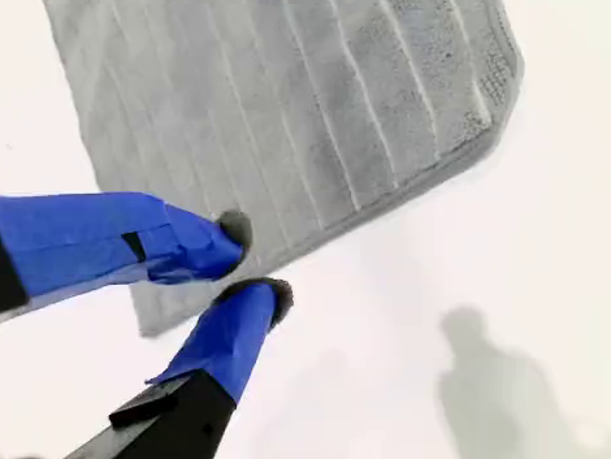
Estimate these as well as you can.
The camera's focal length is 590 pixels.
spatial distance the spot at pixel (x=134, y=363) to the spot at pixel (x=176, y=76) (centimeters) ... 20.9
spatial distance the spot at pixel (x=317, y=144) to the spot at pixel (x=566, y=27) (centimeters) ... 12.7
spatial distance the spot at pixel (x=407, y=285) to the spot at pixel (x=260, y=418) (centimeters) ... 13.6
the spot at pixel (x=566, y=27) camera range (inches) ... 8.3
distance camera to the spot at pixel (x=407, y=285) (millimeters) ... 265
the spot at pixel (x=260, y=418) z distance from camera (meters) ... 0.343
